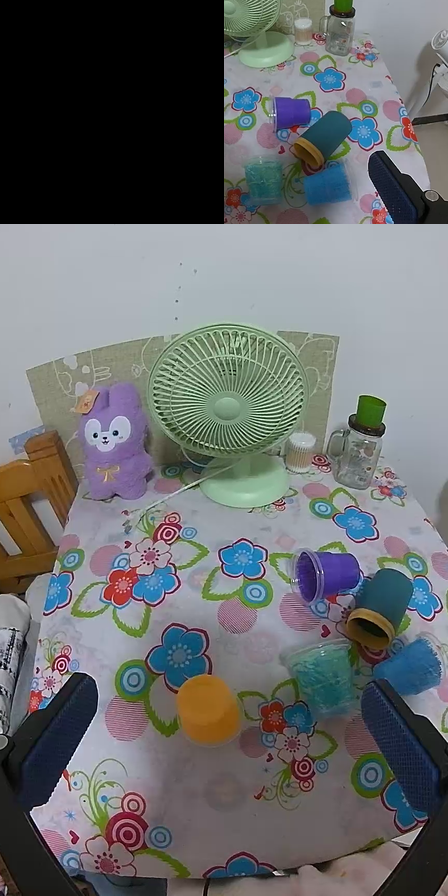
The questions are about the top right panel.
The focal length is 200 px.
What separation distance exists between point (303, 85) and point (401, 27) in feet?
1.57

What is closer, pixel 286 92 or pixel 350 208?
pixel 350 208

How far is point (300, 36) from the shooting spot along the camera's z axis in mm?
591

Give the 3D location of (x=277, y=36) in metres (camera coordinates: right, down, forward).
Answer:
(-0.181, -0.242, 0.595)

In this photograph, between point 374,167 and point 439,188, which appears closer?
point 374,167

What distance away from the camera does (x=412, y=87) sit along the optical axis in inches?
40.01

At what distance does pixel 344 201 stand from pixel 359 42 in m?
0.50

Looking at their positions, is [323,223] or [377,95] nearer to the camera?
[323,223]

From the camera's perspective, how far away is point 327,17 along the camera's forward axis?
1.735 ft

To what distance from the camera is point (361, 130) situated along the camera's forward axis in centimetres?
44.6

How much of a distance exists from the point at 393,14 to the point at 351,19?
0.26m

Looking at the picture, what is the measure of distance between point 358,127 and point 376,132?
0.04 metres

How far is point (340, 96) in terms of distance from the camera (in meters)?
0.50

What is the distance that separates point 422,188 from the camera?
14.84 inches

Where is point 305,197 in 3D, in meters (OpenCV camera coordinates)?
(-0.048, 0.157, 0.345)

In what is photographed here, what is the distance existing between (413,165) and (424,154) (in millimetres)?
982

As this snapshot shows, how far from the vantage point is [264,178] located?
0.30m

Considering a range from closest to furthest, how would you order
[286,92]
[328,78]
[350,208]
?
[350,208] → [286,92] → [328,78]

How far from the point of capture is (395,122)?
1.544ft

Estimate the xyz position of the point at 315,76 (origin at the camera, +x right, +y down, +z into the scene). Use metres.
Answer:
(-0.053, -0.094, 0.534)

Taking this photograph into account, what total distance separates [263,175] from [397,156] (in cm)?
27.5

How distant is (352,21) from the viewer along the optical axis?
20.34 inches

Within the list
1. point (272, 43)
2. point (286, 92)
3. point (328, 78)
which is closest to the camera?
point (286, 92)
